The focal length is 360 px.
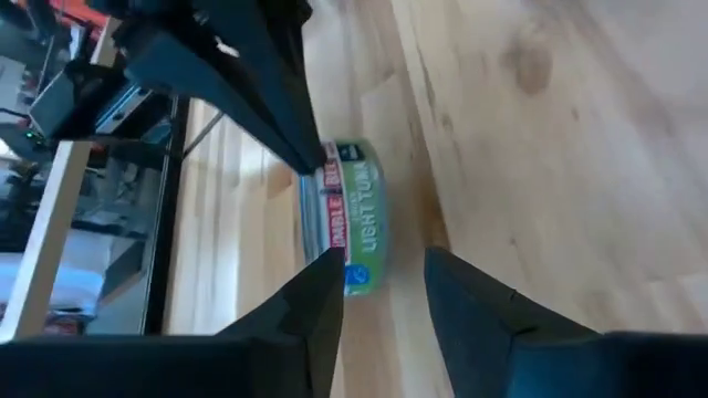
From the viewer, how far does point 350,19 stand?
303 mm

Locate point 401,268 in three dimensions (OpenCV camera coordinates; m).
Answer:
(0.025, 0.037, 0.201)

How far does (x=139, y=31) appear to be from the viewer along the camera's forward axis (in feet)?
0.460

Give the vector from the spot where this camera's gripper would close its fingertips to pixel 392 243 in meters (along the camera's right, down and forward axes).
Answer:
(0.011, 0.005, 0.100)

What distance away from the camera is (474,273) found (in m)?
0.085

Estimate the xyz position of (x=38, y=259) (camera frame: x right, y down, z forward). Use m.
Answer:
(-0.203, 0.037, 0.226)

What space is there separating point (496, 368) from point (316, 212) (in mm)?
107

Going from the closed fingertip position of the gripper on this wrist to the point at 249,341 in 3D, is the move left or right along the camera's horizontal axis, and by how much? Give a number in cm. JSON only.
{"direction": "left", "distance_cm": 2.1}

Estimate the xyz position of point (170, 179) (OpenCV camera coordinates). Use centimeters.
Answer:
(-27.4, -3.3, 52.6)

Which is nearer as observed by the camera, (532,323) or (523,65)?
(532,323)

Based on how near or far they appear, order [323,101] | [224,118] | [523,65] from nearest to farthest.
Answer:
[523,65], [323,101], [224,118]

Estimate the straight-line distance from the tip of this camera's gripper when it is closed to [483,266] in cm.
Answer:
7.6

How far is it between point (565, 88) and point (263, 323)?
16.3 cm

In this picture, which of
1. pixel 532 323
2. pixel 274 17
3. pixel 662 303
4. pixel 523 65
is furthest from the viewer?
pixel 523 65

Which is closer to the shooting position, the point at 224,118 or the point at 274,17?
the point at 274,17

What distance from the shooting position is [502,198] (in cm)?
16.8

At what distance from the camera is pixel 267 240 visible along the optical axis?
1.021ft

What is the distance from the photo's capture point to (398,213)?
0.212 m

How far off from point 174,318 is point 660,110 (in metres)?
0.465

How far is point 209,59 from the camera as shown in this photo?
5.66 inches

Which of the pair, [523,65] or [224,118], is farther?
[224,118]

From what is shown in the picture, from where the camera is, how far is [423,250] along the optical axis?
0.193 meters

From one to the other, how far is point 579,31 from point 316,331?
6.94 inches

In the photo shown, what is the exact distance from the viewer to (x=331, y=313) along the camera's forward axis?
0.257ft

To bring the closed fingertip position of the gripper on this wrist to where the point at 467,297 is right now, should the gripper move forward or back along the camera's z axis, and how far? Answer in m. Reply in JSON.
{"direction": "back", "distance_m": 0.035}

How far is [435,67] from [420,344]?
0.160 meters

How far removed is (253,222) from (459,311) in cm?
28.2
